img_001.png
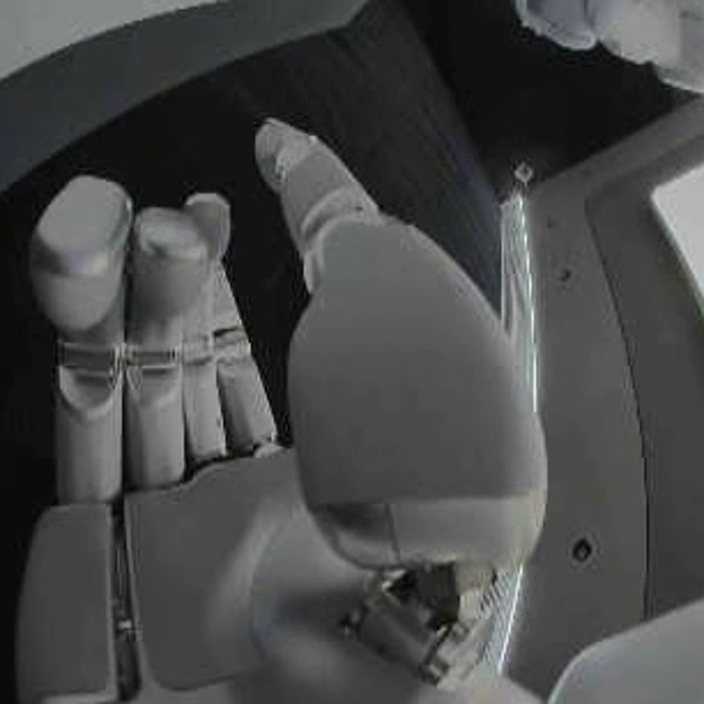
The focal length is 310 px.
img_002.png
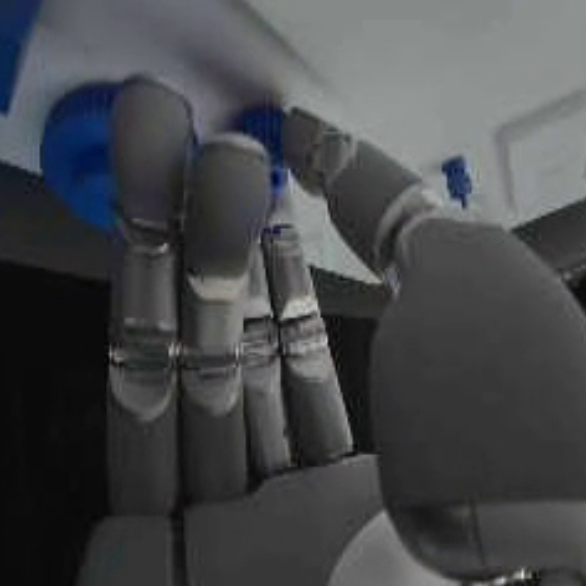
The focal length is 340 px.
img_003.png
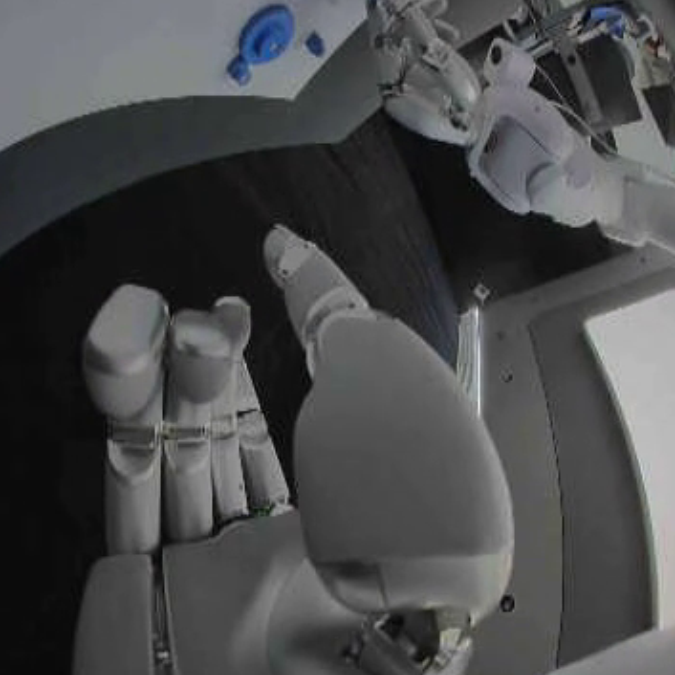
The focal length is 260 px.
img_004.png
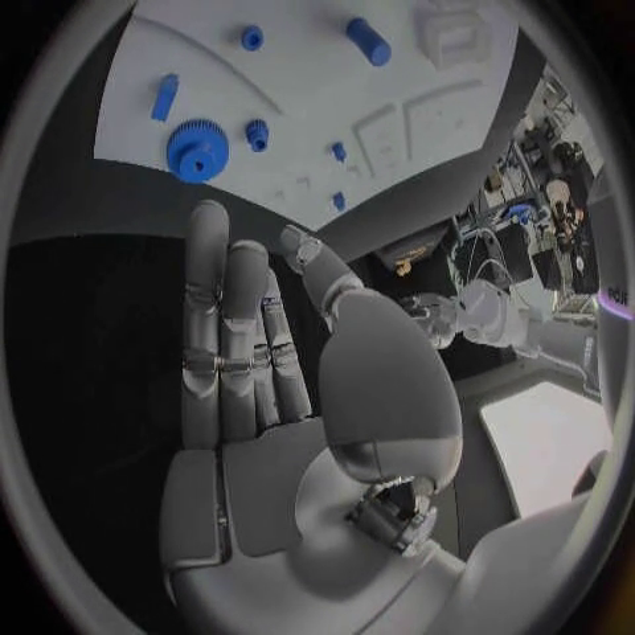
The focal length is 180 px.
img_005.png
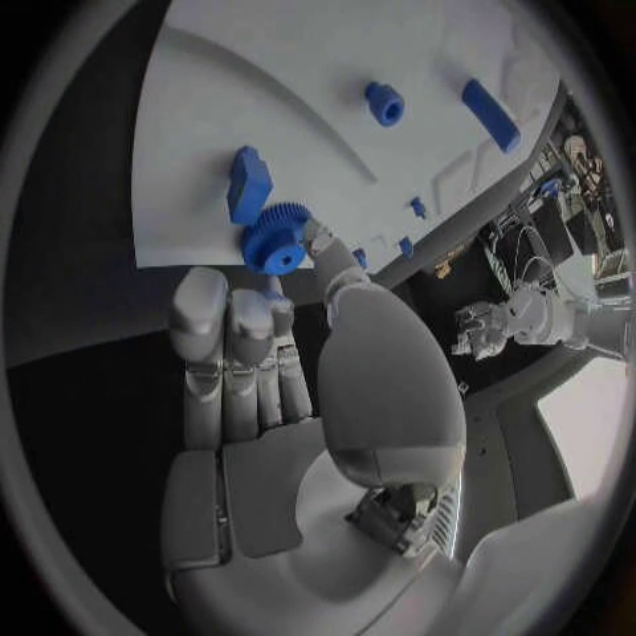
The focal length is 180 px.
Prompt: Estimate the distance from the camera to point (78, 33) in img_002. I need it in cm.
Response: 7.4 centimetres

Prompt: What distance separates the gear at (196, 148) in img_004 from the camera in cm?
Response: 10.5 centimetres

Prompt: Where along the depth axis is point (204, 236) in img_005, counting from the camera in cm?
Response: 10.2 centimetres

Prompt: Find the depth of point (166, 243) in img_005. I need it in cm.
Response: 8.7 centimetres

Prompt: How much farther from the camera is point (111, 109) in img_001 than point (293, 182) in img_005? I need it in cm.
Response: 9.8 centimetres

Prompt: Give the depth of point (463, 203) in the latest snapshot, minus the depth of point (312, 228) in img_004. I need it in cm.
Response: -15.9 centimetres

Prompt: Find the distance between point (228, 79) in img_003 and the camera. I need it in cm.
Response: 21.7 centimetres

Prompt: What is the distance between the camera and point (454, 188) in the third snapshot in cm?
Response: 258.3 centimetres

